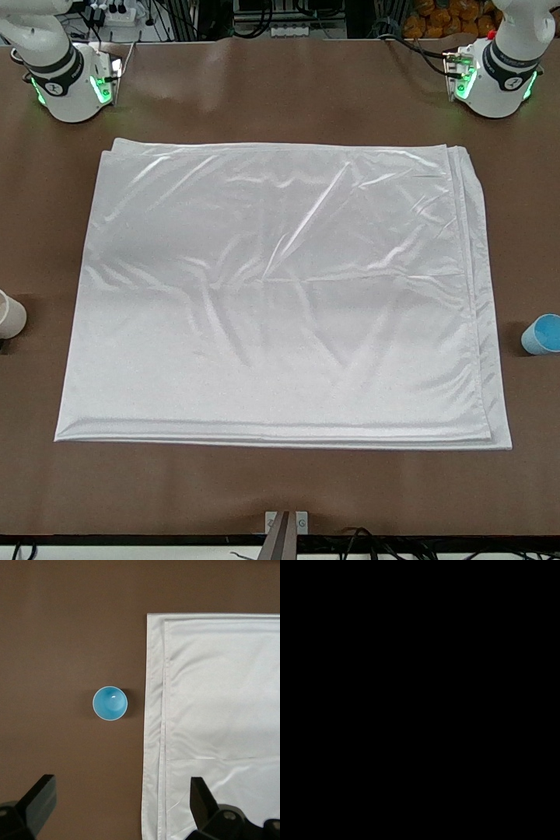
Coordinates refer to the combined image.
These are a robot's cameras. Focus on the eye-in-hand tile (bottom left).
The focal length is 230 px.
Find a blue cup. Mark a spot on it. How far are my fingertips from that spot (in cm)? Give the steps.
Where the fingertips would meet: at (123, 787), depth ~ 16.4 cm
Blue cup: at (109, 704), depth ~ 58.7 cm
Ahead = object depth - fingertip depth = 58.7 - 16.4 = 42.3 cm
Right of the fingertips ~ -6.2 cm
Down from the fingertips ~ -5.3 cm
Straight-line distance = sqrt(ahead**2 + right**2 + down**2) = sqrt(42.3**2 + (-6.2)**2 + (-5.3)**2) = 43.1 cm
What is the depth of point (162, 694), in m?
0.582
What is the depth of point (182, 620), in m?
0.569
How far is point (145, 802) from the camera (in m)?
0.598
